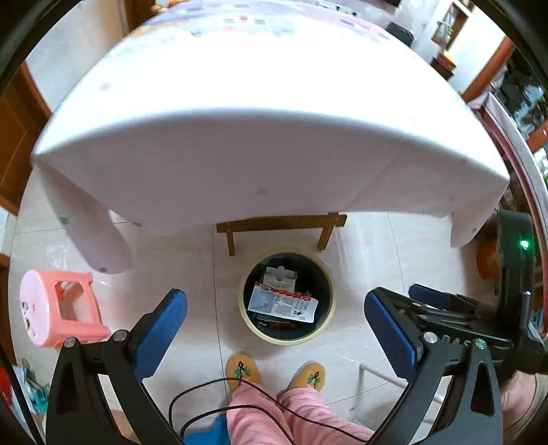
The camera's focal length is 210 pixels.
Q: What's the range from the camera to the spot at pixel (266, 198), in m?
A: 0.210 metres
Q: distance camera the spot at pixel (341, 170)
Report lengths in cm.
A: 17.5 centimetres
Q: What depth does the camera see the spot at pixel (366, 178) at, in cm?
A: 18.9 centimetres
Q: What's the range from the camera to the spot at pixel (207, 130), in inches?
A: 4.7 inches
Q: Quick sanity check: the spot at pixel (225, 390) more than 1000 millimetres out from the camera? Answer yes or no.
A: No
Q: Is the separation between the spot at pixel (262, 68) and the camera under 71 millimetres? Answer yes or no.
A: No
